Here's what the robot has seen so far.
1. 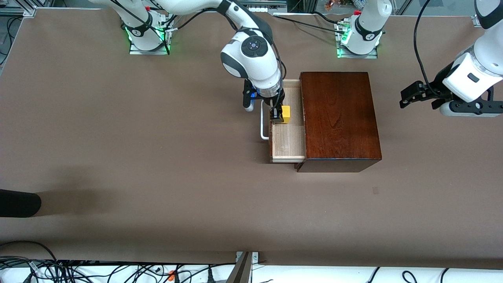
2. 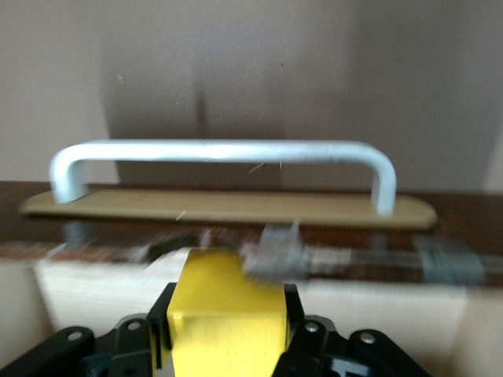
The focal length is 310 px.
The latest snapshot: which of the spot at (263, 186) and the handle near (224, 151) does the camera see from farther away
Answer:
The spot at (263, 186) is further.
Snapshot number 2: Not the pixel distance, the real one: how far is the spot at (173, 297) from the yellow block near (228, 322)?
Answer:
Straight line: 2.6 cm.
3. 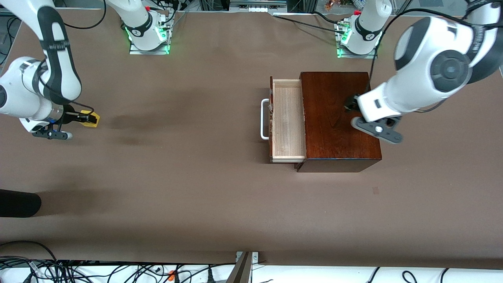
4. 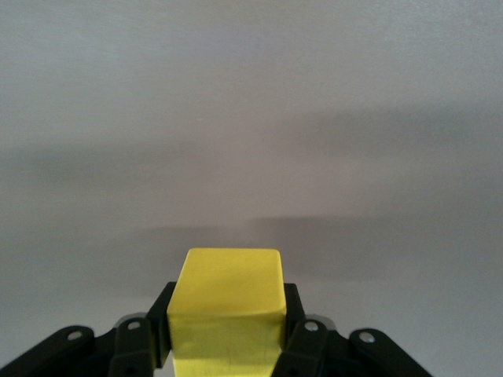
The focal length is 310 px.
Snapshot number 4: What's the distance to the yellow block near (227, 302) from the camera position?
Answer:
Somewhere near 12.1 cm.
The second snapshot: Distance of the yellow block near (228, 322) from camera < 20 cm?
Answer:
Yes.
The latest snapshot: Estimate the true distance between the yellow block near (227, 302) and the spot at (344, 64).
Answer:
Just about 16.0 cm.
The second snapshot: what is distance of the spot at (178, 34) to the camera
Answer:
Approximately 26.7 cm.
